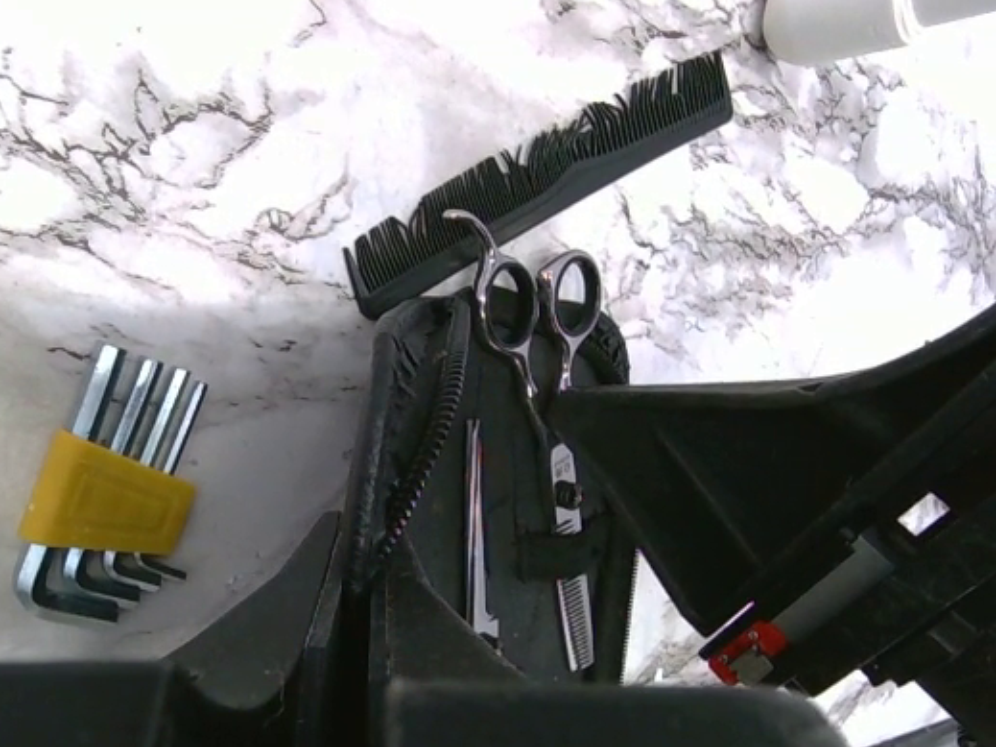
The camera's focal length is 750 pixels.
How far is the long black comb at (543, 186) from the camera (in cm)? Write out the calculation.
Actual span ≈ 2.2 cm
Endpoints: (523, 149), (558, 213)
Span in pixels = √((558 − 523)² + (213 − 149)²) = 73 px
Depth = focal length × actual span ÷ span in pixels = 750 × 2.2 ÷ 73 = 22.6 cm
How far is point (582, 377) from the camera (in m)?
0.24
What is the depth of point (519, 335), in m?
0.22
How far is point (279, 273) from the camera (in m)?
0.18
